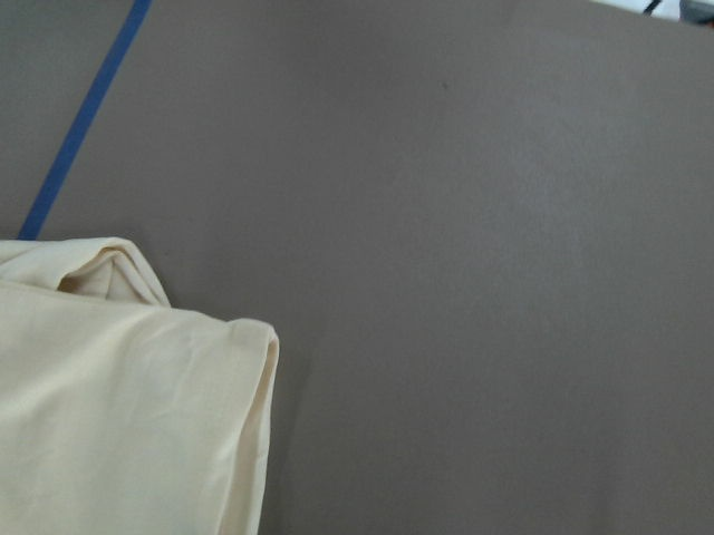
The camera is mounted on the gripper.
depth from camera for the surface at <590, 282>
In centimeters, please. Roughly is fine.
Maybe 26 cm.
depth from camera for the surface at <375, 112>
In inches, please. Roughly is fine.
I'd say 11 in.
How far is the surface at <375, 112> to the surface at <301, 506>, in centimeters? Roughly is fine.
About 20 cm, straight-line.
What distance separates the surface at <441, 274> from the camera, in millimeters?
I'd say 260 mm.
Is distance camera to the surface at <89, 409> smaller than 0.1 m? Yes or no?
No.
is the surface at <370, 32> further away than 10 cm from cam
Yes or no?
Yes.
